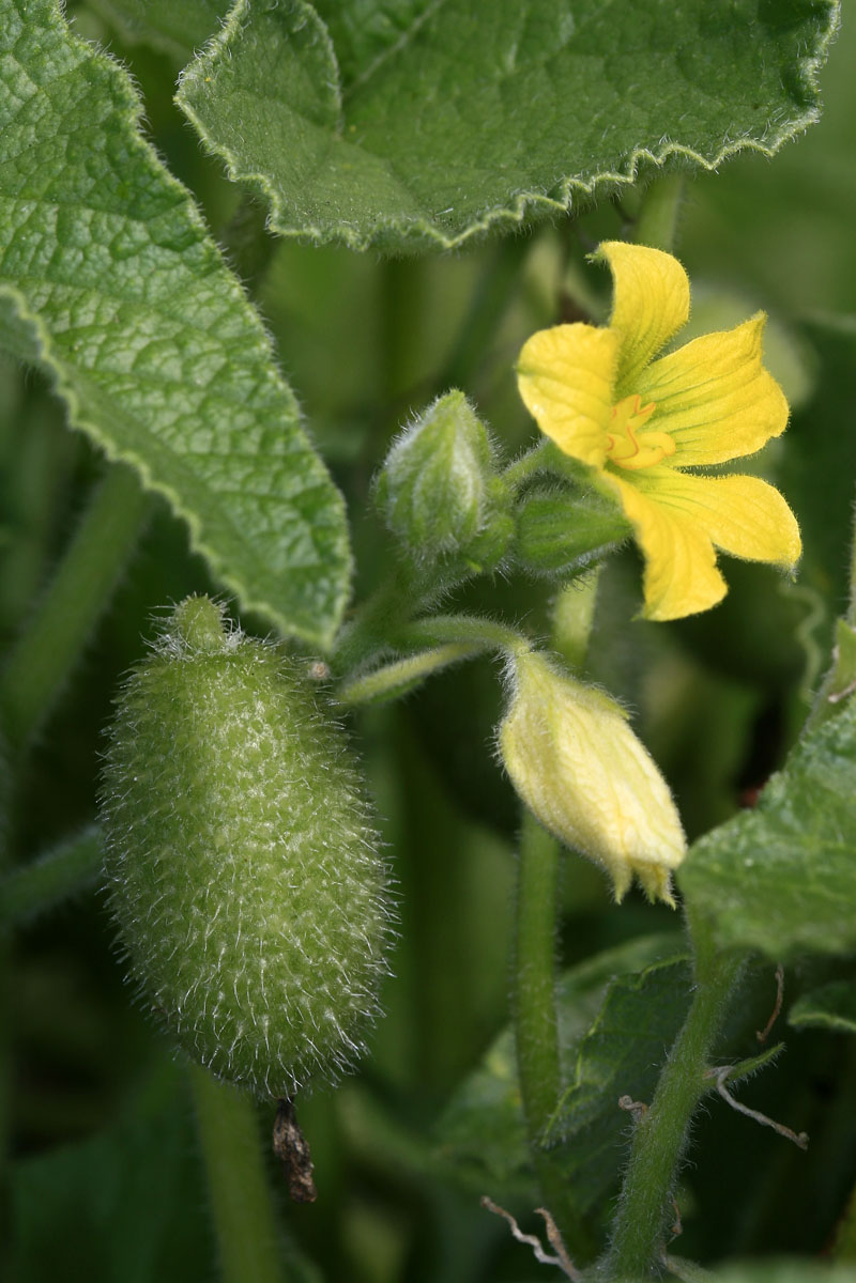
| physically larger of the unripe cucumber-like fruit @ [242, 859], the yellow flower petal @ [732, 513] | the unripe cucumber-like fruit |
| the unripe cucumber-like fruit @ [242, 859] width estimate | 2 cm |
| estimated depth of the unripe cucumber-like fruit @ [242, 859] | 18 cm |
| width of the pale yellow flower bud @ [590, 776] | 1 cm |
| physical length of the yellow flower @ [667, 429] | 3 cm |
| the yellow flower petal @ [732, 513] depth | 19 cm |
